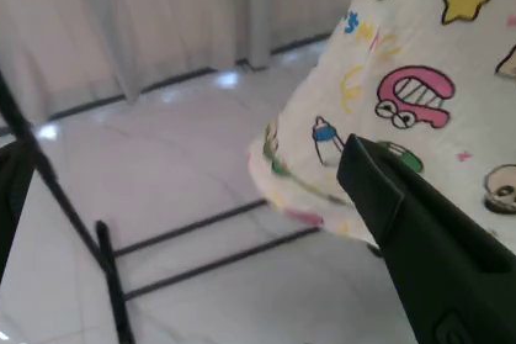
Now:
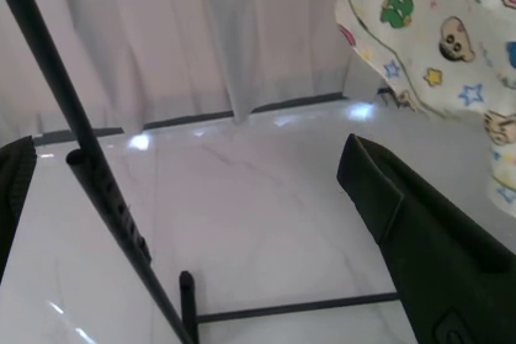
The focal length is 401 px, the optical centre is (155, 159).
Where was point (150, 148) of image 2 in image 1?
[58, 135]
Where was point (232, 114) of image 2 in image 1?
[124, 96]
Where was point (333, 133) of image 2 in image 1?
[208, 100]
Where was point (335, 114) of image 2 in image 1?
[208, 85]
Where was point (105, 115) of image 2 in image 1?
hidden
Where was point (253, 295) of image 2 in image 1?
[157, 227]
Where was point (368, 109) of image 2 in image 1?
[233, 77]
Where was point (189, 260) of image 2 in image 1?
[102, 213]
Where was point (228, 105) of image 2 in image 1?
[119, 89]
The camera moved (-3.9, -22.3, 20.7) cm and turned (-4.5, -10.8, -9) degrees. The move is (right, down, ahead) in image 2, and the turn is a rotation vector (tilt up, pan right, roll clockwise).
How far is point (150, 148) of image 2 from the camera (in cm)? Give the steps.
In image 1: (58, 135)
Lens distortion: small
Without the rotation = (58, 135) rotated by (4.5, 10.8, 9) degrees = (142, 95)
Parallax in y = 95 − 148 = -53 px
Pixels from centre = 95 − 159 = -64 px
Depth = (focal length × move down − pixels from centre × move ahead) ÷ parallax = (401 × (-22.3) − (-64) × 20.7) ÷ (-53) = (-8942.3 − (-1324.8)) ÷ (-53) = -7617.5 ÷ (-53) = 143.7 cm
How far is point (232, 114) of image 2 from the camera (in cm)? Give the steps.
In image 1: (124, 96)
Lens distortion: small
Without the rotation = (124, 96) rotated by (4.5, 10.8, 9) degrees = (213, 65)
Parallax in y = 65 − 114 = -49 px
Pixels from centre = 65 − 159 = -94 px
Depth = (focal length × move down − pixels from centre × move ahead) ÷ parallax = (401 × (-22.3) − (-94) × 20.7) ÷ (-49) = (-8942.3 − (-1945.8)) ÷ (-49) = -6996.5 ÷ (-49) = 142.8 cm
